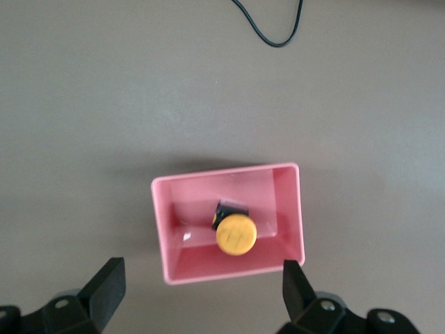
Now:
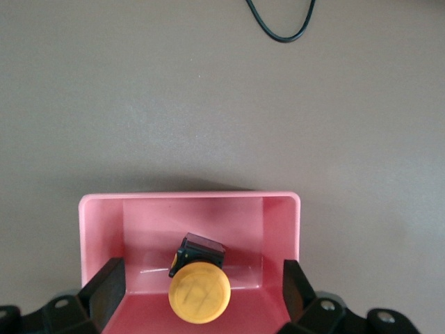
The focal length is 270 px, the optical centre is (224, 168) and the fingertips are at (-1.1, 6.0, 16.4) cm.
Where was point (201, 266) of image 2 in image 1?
[236, 217]
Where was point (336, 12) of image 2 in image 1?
[318, 17]
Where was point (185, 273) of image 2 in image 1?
[226, 222]
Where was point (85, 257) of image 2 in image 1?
[159, 221]
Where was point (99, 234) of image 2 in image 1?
[162, 204]
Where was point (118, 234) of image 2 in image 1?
[171, 205]
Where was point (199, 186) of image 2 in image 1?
[224, 165]
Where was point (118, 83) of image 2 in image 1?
[156, 94]
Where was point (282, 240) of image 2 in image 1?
[288, 199]
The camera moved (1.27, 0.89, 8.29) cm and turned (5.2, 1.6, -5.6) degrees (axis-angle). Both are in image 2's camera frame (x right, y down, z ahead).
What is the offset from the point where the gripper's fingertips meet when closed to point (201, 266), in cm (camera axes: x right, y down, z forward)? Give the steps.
In image 1: (236, 217)
Lens distortion: small
Corrected for the turn = (236, 217) rotated by (-5.2, -1.6, 5.6) degrees = (222, 243)
Shift in y = 243 − 266 = -23 px
Pixels from centre = 243 − 168 = 75 px
Depth = (focal length × move down − pixels from centre × move ahead) ÷ shift = (270 × 0.89 − 75 × 8.29) ÷ (-23) = (240.3 − 621.75) ÷ (-23) = -381.45 ÷ (-23) = 16.6 cm
Right of the camera = (x − centre x) × depth ÷ focal length = (201 − 224) × 16.6 ÷ 270 = -1.4 cm
Down from the camera = (y − centre y) × depth ÷ focal length = (266 − 168) × 16.6 ÷ 270 = 6.0 cm
Offset = (right, down, depth) − fingertips = (-1.4, 6.0, 16.6) − (-1.1, 6.0, 16.4) = (-0.3, 0.0, 0.2) cm
If I closed now, would that point be between the fingertips? yes
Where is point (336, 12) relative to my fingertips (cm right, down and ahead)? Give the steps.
In image 1: (318, 17)
Lens distortion: small
Corrected for the turn = (318, 17) rotated by (-5.2, -1.6, 5.6) degrees = (318, 58)
Shift in y = 58 − 12 = 46 px
Pixels from centre = 58 − 168 = -110 px
Depth = (focal length × move down − pixels from centre × move ahead) ÷ shift = (270 × 0.89 − (-110) × 8.29) ÷ 46 = (240.3 − (-911.9)) ÷ 46 = 1152.2 ÷ 46 = 25.0 cm
Right of the camera ≈ 10.5 cm
Down from the camera ≈ -14.6 cm
Offset = (right, down, depth) − fingertips = (10.5, -14.6, 25.0) − (-1.1, 6.0, 16.4) = (11.6, -20.6, 8.6) cm
If I closed now, would that point be between the fingertips? no
